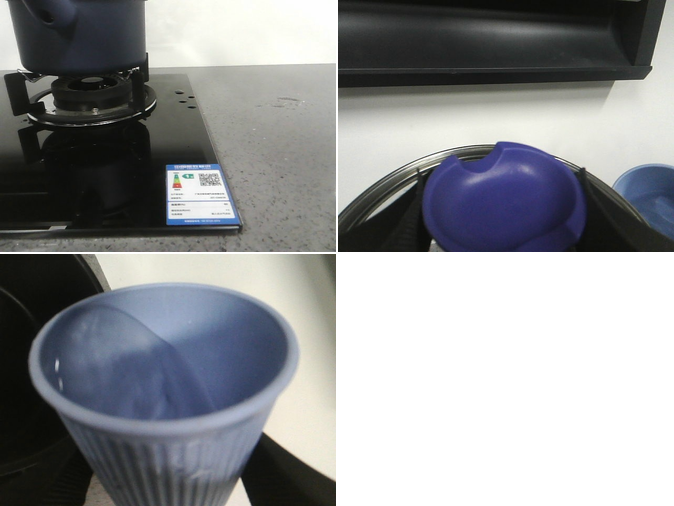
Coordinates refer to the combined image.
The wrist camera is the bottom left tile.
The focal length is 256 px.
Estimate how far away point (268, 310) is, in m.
0.098
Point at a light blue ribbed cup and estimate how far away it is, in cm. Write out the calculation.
Position in the image: (168, 448)
Edges: (40, 394), (278, 394)
Span in pixels = 278 − 40 = 238 px
True span ≈ 5.8 cm
Distance = focal length × true span / span in pixels = 256 × 5.8 / 238 = 6.2 cm
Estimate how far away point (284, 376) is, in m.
0.070
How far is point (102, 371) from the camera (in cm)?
11.3
